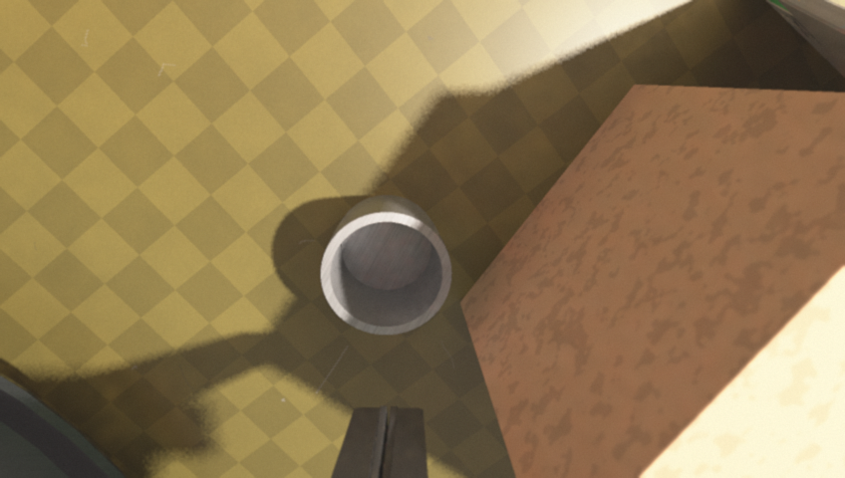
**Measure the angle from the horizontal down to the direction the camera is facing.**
73°

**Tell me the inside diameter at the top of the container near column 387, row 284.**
3 cm

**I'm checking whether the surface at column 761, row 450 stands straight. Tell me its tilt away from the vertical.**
90°

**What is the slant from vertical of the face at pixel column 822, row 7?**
0°

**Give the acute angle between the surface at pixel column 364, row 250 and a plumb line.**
90°

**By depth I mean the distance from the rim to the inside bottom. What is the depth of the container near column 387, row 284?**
2 cm

